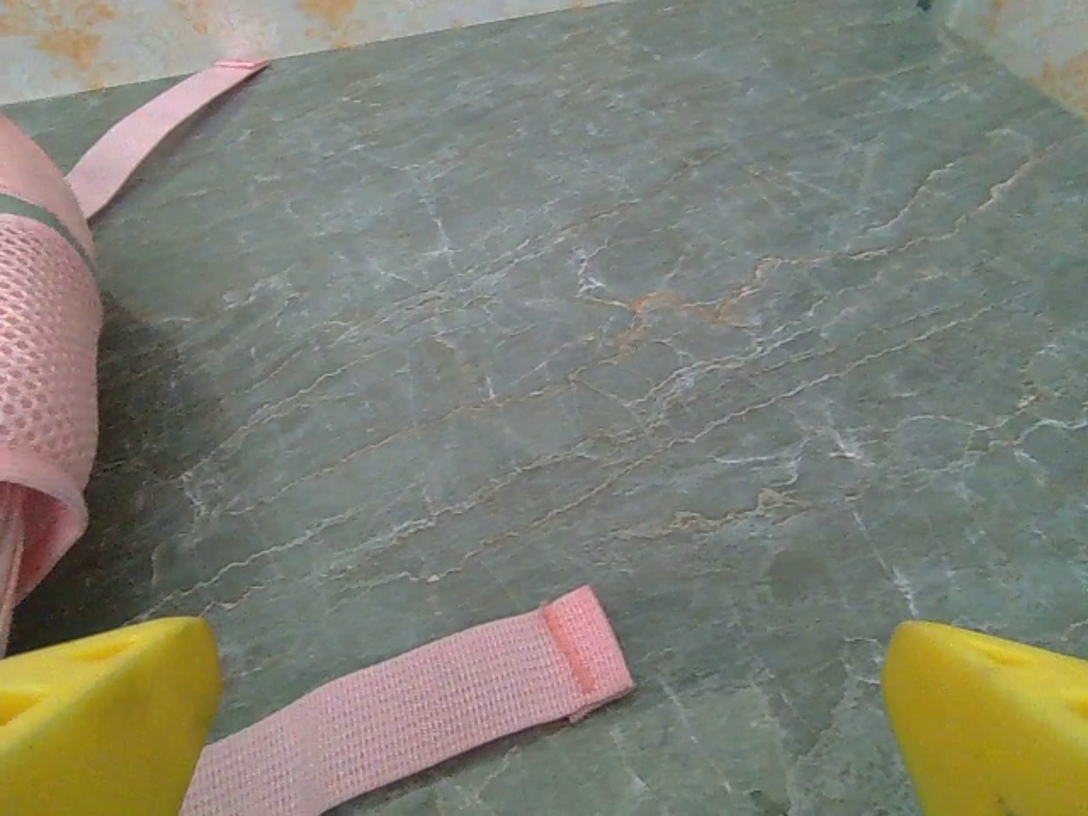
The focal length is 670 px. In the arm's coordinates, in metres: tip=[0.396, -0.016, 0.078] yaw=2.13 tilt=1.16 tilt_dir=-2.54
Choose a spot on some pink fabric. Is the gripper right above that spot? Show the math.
Pink fabric: pixel (500, 679)
Spot straight below the gripper: (584, 759)
Offset right in the image ≈ -0.019 m
Offset up in the image ≈ 0.015 m
Image right, in the arm's axes = (cos(yaw), sin(yaw)) = (cos(2.13), sin(2.13)) = (-0.531, 0.848)
Image up, in the arm's axes = (-sin(yaw), cos(yaw)) = (-0.848, -0.531)
Move = offset right × image right + offset up × image up = -0.019 × (-0.531, 0.848) + 0.015 × (-0.848, -0.531) = (-0.003, -0.024) m
Goal = tip + move = (0.396, -0.016) + (-0.003, -0.024) = (0.393, -0.040) m
Length of the move = √((-0.003)² + (-0.024)²) = 0.024 m
Lined up (within 0.02 m)? 0.024 ≥ 0.02, so no
